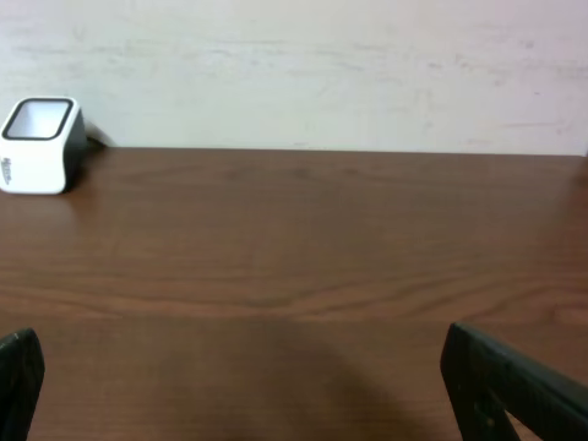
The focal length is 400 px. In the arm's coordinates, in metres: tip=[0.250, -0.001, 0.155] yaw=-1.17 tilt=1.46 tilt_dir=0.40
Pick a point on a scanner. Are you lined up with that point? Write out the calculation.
Scanner: pixel (36, 146)
Spot straight below the gripper: below the image
Error right in the image ≈ -0.233 m
Error up in the image ≈ 0.369 m
Image right, in the arm's axes = (cos(yaw), sin(yaw)) = (cos(-1.17), sin(-1.17)) = (0.390, -0.921)
Image up, in the arm's axes = (-sin(yaw), cos(yaw)) = (0.921, 0.390)
Move = error right × image right + error up × image up = -0.233 × (0.390, -0.921) + 0.369 × (0.921, 0.390) = (0.249, 0.359) m
New position = tip + move = (0.250, -0.001) + (0.249, 0.359) = (0.499, 0.358) m
Length of the move = √(0.249² + 0.359²) = 0.437 m
Lined up (within 0.02 m)? 0.437 ≥ 0.02, so no
